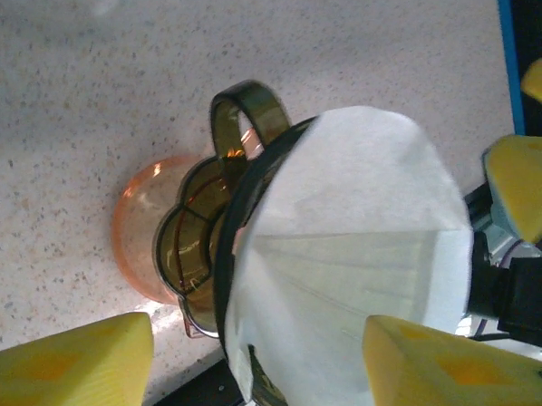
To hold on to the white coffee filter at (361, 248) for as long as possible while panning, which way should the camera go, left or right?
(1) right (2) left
1
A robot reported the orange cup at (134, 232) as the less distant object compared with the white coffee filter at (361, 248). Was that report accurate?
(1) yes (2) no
2
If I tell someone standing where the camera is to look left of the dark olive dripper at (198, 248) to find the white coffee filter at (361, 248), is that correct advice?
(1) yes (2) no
2
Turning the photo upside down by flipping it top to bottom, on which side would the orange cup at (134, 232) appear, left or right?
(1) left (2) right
1
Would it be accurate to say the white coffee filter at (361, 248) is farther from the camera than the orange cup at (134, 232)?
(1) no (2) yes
1
